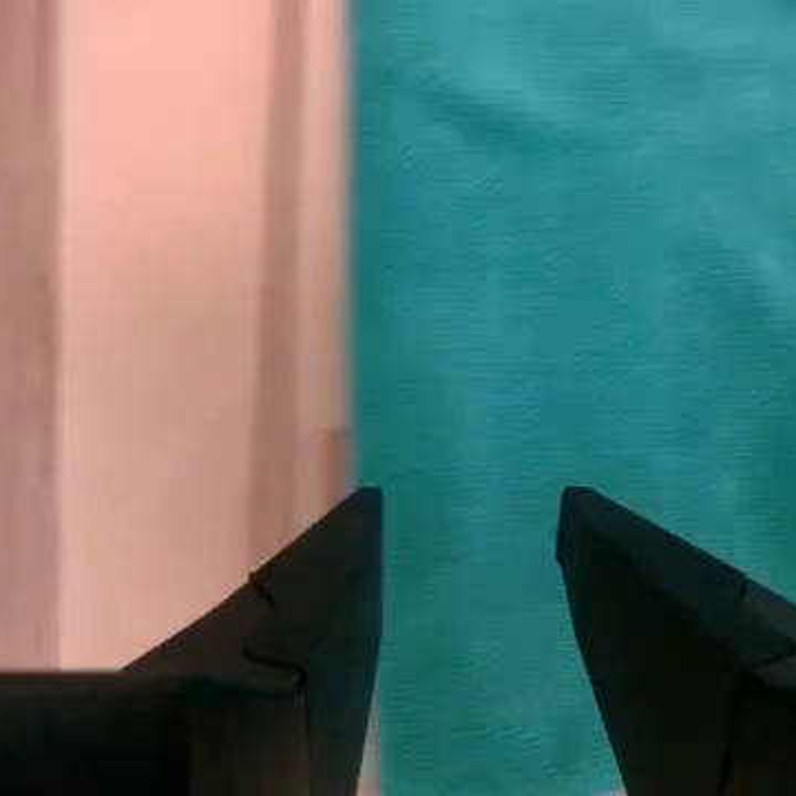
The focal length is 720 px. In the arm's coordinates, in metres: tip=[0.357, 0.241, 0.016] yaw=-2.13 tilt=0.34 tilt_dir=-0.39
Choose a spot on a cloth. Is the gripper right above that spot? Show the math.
Cloth: at (737, 290)
Where the gripper would land: (480, 503)
Offset right in the picture: about 0.044 m
Offset up in the picture: about 0.037 m
Picture right, in the arm's axes = (cos(yaw), sin(yaw)) = (cos(-2.13), sin(-2.13)) = (-0.531, -0.848)
Picture up, in the arm's axes = (-sin(yaw), cos(yaw)) = (0.848, -0.531)
Move = offset right * picture right + offset up * picture up = 0.044 * (-0.531, -0.848) + 0.037 * (0.848, -0.531) = (0.008, -0.057) m
New position = tip + move = (0.357, 0.241) + (0.008, -0.057) = (0.365, 0.184) m
Length of the move = sqrt(0.008^2 + (-0.057)^2) = 0.058 m
Lined up (within 0.02 m)? 0.058 >= 0.02, so no
